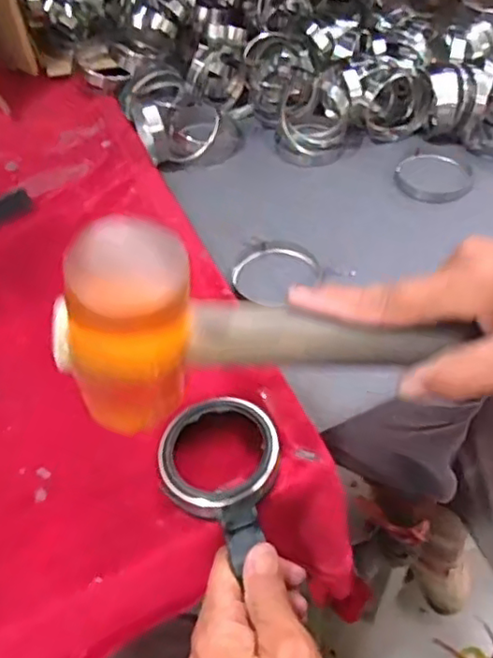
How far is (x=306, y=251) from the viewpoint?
523 mm

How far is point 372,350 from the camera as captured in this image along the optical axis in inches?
12.07

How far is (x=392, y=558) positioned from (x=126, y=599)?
48.3cm

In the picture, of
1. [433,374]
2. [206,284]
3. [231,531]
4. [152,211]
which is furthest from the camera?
[152,211]

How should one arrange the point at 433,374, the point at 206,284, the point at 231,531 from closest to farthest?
the point at 433,374
the point at 231,531
the point at 206,284

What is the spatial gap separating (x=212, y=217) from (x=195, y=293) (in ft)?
0.346

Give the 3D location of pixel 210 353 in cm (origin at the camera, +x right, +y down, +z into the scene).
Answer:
(-1.6, 1.0, 29.9)

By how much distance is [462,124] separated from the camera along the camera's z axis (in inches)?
23.55

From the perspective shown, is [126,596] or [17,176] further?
[17,176]

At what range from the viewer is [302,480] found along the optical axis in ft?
1.286

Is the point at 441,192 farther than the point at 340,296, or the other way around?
the point at 441,192

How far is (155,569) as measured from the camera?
38.3cm

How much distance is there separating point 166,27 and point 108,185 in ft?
0.711

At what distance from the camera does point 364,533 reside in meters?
0.751

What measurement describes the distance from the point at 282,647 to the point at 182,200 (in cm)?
38.7

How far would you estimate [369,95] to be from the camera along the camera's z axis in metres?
0.588

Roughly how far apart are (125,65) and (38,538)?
1.575 ft

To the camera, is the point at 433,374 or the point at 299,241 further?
the point at 299,241

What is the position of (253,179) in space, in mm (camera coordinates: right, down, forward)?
(8, -143, 586)

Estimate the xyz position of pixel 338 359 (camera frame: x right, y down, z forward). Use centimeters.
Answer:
(4.5, 1.4, 30.9)

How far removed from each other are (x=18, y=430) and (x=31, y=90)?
409 millimetres

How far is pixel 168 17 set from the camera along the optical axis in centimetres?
66.9

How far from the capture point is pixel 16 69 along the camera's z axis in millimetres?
670
